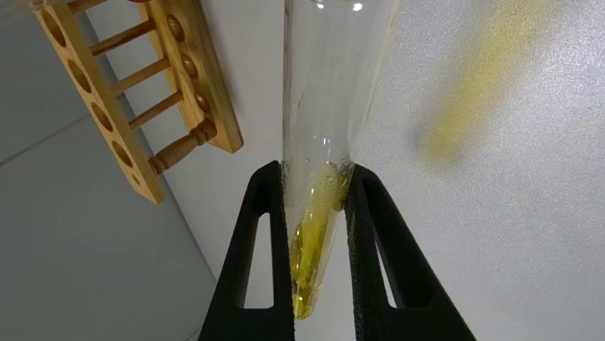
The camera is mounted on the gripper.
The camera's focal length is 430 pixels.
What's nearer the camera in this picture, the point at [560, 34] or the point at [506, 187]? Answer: point at [560, 34]
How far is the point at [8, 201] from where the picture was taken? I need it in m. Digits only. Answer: 0.441
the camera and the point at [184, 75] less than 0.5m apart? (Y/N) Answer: Y.
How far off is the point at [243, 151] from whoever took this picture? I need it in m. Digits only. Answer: 0.359
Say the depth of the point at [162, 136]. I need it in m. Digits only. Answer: 0.479
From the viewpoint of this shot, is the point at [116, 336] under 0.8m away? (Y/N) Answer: Y.
